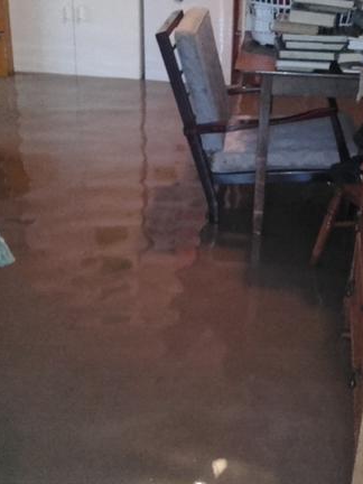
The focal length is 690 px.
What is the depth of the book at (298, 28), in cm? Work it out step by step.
Edge pixels: (272, 26), (318, 28)
Actual span ≈ 17.2 cm
Span in the image = √((318 − 272)² + (28 − 26)²) = 46 px
Depth = focal length × actual span / span in the image = 690 × 17.2 / 46 = 258.0 cm
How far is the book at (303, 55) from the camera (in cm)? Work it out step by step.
Edge pixels: (277, 54), (335, 57)
Actual span ≈ 21.5 cm
Span in the image = √((335 − 277)² + (57 − 54)²) = 58 px
Depth = focal length × actual span / span in the image = 690 × 21.5 / 58 = 255.8 cm
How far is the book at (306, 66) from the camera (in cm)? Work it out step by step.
Edge pixels: (275, 65), (330, 67)
Actual span ≈ 20.5 cm
Span in the image = √((330 − 275)² + (67 − 65)²) = 55 px
Depth = focal length × actual span / span in the image = 690 × 20.5 / 55 = 257.2 cm
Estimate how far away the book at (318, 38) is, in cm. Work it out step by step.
Edge pixels: (281, 37), (348, 39)
Actual span ≈ 24.5 cm
Span in the image = √((348 − 281)² + (39 − 37)²) = 67 px
Depth = focal length × actual span / span in the image = 690 × 24.5 / 67 = 252.3 cm
